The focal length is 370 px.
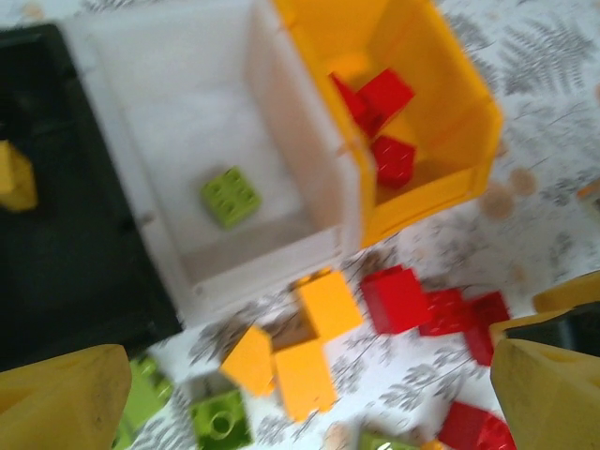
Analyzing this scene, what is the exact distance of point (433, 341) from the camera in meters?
0.276

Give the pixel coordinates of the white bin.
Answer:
(202, 272)

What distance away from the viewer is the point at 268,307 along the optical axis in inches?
10.10

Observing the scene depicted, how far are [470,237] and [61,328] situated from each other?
0.308m

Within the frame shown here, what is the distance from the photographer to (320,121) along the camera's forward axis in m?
0.216

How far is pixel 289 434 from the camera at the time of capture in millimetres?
237

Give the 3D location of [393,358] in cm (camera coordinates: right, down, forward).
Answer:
(6.6, 9.7, 26.6)

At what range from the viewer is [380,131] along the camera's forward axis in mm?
312

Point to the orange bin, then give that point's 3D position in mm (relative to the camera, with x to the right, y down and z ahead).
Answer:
[450,103], at (111, -92, 273)

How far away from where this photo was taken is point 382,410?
0.834 ft

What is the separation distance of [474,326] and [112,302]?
0.825ft

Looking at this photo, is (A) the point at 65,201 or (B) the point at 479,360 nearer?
(A) the point at 65,201

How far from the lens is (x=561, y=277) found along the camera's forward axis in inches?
12.51

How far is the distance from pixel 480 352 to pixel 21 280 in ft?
1.030

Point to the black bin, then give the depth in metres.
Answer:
(66, 281), 0.230 metres

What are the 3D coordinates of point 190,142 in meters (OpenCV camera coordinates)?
(-0.084, -0.063, 0.274)

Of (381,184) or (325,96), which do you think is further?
(381,184)

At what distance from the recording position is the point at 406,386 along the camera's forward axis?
0.262 m

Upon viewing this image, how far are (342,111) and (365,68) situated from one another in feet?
0.444
